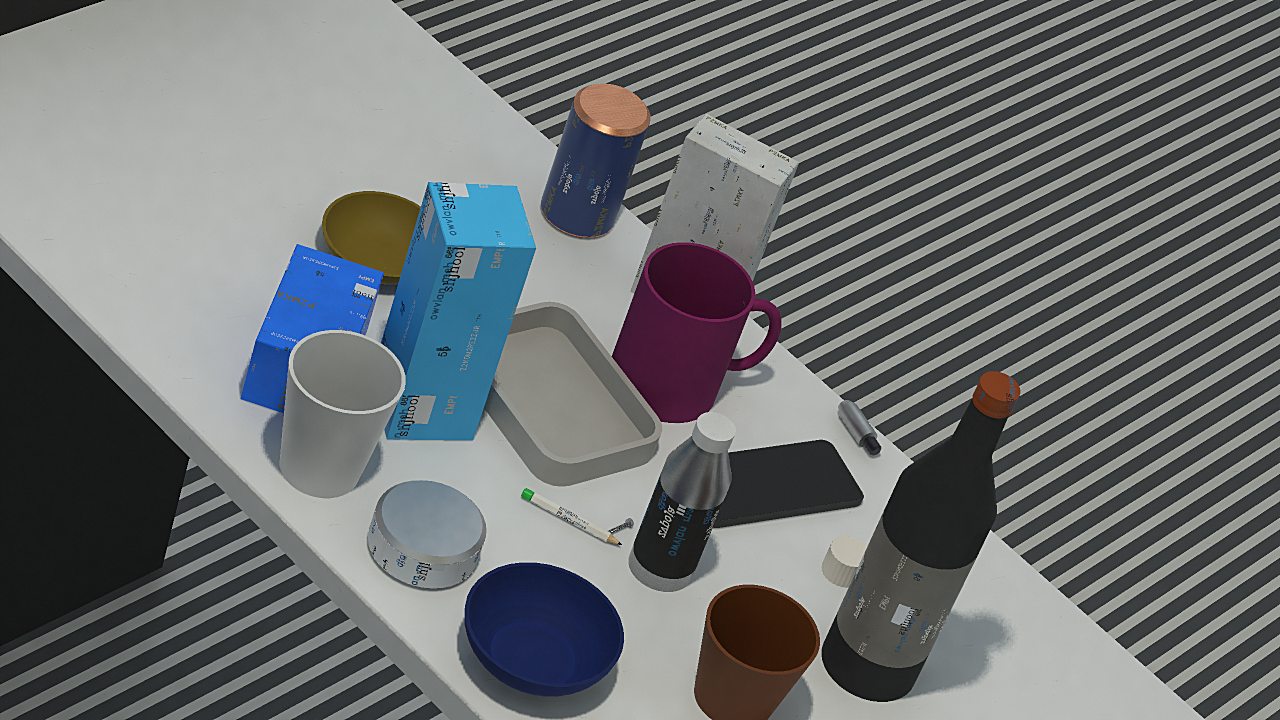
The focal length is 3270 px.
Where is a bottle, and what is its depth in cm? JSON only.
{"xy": [920, 554], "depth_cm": 236.4}
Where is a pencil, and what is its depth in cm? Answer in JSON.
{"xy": [569, 516], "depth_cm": 251.5}
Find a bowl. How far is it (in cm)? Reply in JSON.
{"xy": [542, 629], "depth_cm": 242.6}
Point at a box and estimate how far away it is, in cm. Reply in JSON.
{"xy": [307, 311], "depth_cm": 251.7}
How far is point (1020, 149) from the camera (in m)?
4.550
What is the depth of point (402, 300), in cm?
250.0
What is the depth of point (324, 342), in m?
2.450
